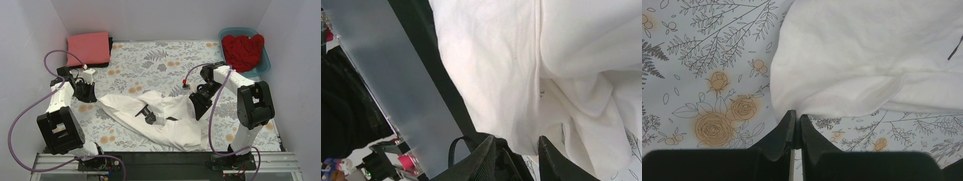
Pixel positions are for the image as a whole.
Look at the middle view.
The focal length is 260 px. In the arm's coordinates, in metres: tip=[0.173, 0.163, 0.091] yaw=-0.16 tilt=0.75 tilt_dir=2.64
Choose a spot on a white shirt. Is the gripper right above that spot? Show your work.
White shirt: at (505, 47)
Spot straight below the gripper: (568, 100)
Error right in the image ≈ -0.043 m
Error up in the image ≈ 0.034 m
Image right, in the arm's axes = (cos(yaw), sin(yaw)) = (cos(-0.16), sin(-0.16)) = (0.987, -0.159)
Image up, in the arm's axes = (-sin(yaw), cos(yaw)) = (0.159, 0.987)
Move = error right × image right + error up × image up = -0.043 × (0.987, -0.159) + 0.034 × (0.159, 0.987) = (-0.037, 0.040) m
Target = tip + move = (0.173, 0.163) + (-0.037, 0.040) = (0.136, 0.203) m
Length of the move = √((-0.037)² + 0.040²) = 0.054 m
Lined up (within 0.02 m)? 0.054 ≥ 0.02, so no
